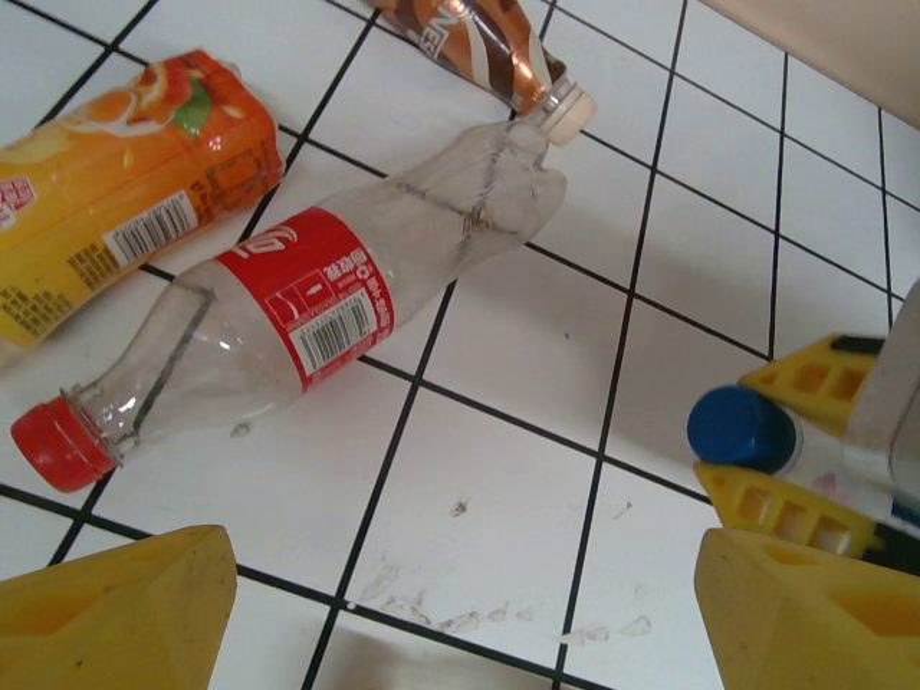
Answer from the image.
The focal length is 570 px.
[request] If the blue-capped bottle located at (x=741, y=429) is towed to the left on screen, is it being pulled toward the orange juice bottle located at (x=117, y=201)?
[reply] yes
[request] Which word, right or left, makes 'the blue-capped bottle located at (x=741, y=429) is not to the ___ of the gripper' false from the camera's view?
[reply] right
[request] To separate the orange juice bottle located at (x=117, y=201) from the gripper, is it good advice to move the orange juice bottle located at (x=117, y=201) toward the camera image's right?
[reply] no
